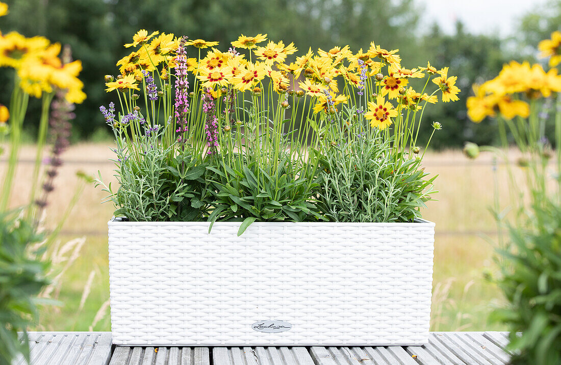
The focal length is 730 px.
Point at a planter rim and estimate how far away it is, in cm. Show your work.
Location: (204, 222)
Edge pixels: (107, 222), (433, 224)
Span in pixels = sqrt((433 - 107)^2 + (224 - 222)^2) = 326 px
Actual span ≈ 50.6 cm
Distance = focal length * actual span / span in pixels = 730 * 50.6 / 326 = 113.3 cm
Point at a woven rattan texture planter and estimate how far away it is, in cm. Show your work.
Location: (270, 282)
Edge pixels: (111, 282), (430, 282)
Span in pixels = 430 - 111 = 319 px
Actual span ≈ 48.4 cm
Distance = focal length * actual span / span in pixels = 730 * 48.4 / 319 = 110.8 cm
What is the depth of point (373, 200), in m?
1.127
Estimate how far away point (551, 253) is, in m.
0.767
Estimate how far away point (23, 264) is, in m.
0.775
